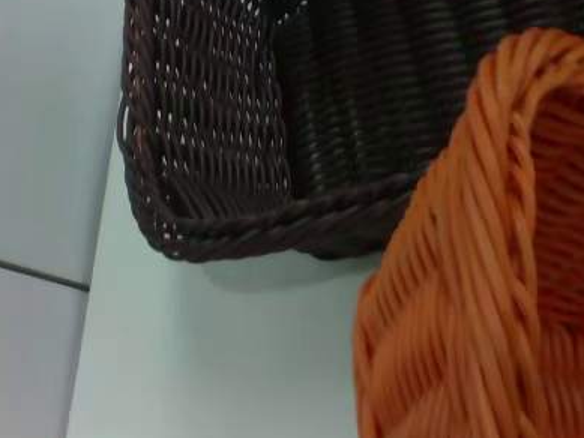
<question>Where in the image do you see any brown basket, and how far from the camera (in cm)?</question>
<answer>x=382, y=45, 44.7 cm</answer>
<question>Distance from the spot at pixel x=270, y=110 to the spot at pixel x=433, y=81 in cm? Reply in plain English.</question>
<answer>~8.1 cm</answer>
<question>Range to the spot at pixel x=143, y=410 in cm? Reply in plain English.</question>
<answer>The depth is 47.2 cm.</answer>
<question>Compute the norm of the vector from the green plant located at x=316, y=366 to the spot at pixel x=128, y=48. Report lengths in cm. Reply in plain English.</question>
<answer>I don't see any green plant in this image.</answer>
